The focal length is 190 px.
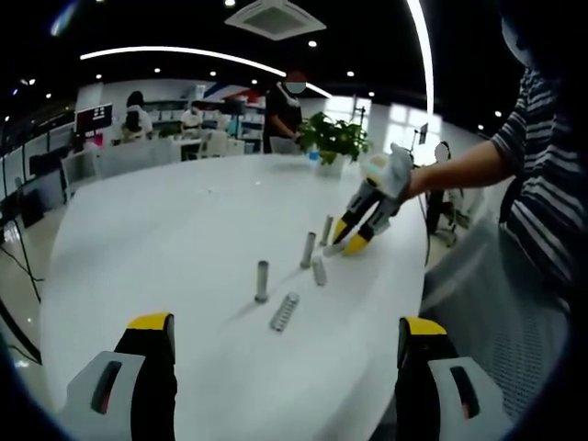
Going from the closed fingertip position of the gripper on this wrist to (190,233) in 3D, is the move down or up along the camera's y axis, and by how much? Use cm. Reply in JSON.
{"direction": "up", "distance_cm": 4.6}

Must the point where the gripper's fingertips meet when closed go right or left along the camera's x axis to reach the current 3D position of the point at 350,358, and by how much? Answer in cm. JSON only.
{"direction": "right", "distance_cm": 5.8}

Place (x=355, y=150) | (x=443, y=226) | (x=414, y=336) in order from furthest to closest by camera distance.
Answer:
(x=443, y=226)
(x=355, y=150)
(x=414, y=336)

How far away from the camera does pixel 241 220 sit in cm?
40.9

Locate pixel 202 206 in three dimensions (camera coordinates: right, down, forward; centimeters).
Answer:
(-22.4, -5.2, 45.0)

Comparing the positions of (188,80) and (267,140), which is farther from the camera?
(188,80)

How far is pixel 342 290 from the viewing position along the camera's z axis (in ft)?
0.85

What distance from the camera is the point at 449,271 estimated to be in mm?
260

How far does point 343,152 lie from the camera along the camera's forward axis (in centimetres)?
88.7

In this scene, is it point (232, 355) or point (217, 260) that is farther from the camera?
point (217, 260)

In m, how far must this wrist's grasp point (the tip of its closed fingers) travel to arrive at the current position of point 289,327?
0.10

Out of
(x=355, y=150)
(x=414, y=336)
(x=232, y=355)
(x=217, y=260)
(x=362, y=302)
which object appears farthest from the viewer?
(x=355, y=150)

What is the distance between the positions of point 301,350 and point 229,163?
98.4 cm

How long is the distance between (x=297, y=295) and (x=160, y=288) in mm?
185

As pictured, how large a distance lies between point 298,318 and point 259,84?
19.738ft

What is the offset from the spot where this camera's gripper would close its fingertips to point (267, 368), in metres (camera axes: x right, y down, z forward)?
(-0.027, 0.076, 0.033)

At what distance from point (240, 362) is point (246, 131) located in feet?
17.08

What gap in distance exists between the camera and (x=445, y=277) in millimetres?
263

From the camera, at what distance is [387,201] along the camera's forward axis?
11.74 inches

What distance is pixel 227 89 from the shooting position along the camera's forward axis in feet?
13.37

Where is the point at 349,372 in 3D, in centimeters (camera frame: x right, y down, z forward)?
(5.8, 14.6, 15.0)

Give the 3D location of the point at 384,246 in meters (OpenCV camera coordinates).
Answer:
(0.199, 0.042, 0.386)

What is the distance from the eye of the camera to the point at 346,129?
84.4 centimetres

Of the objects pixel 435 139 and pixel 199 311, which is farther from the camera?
pixel 435 139

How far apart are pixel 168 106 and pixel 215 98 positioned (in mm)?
1323

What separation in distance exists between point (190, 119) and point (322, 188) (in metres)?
3.61

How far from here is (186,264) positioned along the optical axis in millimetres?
261
